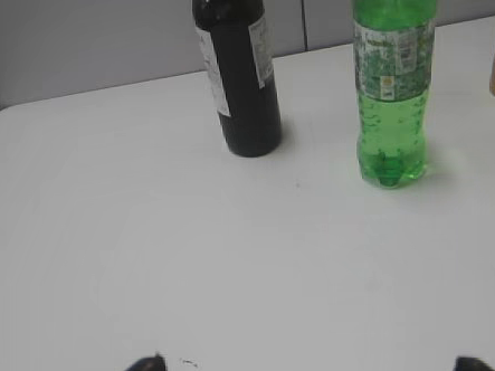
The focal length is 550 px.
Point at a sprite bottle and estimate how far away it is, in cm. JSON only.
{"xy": [393, 28], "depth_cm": 37.8}
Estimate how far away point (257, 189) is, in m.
0.52
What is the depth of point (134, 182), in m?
0.54
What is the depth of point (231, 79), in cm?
48.7
